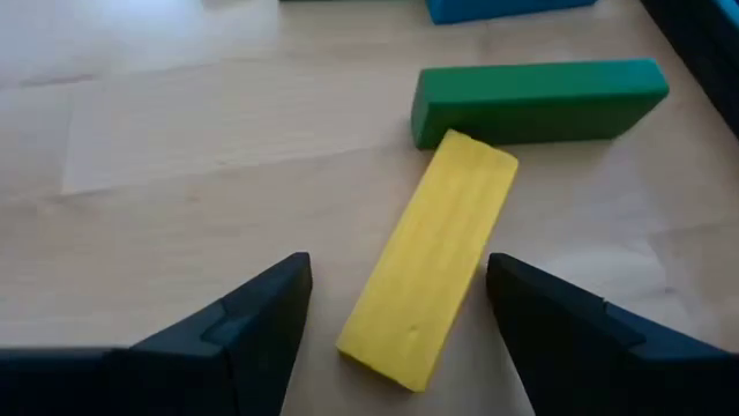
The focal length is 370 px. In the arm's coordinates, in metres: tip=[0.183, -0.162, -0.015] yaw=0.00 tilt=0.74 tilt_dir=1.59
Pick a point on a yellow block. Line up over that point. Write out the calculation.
Yellow block: at (431, 274)
Spot straight below the gripper: (404, 269)
Offset right in the picture ~ 0.007 m
Offset up in the picture ~ -0.003 m
Picture right, in the arm's axes = (cos(yaw), sin(yaw)) = (cos(0.00), sin(0.00)) = (1.000, 0.000)
Picture up, in the arm's axes = (-sin(yaw), cos(yaw)) = (0.000, 1.000)
Move = offset right * picture right + offset up * picture up = 0.007 * (1.000, 0.000) + (-0.003) * (0.000, 1.000) = (0.007, -0.003) m
New position = tip + move = (0.183, -0.162) + (0.007, -0.003) = (0.190, -0.165) m
Distance to move = sqrt(0.007**2 + (-0.003)**2) = 0.008 m
Lined up before the move (within 0.02 m)? 0.008 < 0.02, so yes
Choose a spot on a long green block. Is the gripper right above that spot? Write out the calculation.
Long green block: at (538, 103)
Spot straight below the gripper: (404, 269)
Offset right in the picture ~ 0.042 m
Offset up in the picture ~ 0.049 m
Picture right, in the arm's axes = (cos(yaw), sin(yaw)) = (cos(0.00), sin(0.00)) = (1.000, 0.000)
Picture up, in the arm's axes = (-sin(yaw), cos(yaw)) = (0.000, 1.000)
Move = offset right * picture right + offset up * picture up = 0.042 * (1.000, 0.000) + 0.049 * (0.000, 1.000) = (0.042, 0.049) m
New position = tip + move = (0.183, -0.162) + (0.042, 0.049) = (0.225, -0.113) m
Distance to move = sqrt(0.042**2 + 0.049**2) = 0.065 m
Lined up (within 0.02 m)? 0.065 >= 0.02, so no
